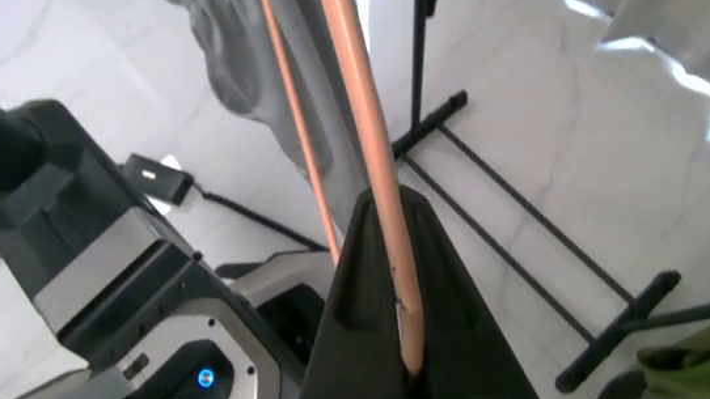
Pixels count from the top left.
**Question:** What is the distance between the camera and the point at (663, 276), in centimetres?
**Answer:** 104.4

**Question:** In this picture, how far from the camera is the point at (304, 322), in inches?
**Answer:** 33.7

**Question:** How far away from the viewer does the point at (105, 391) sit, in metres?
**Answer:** 0.376

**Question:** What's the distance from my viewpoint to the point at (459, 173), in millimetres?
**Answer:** 1227

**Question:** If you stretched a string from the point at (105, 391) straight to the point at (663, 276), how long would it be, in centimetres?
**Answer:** 119.7

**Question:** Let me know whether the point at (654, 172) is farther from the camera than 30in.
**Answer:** yes

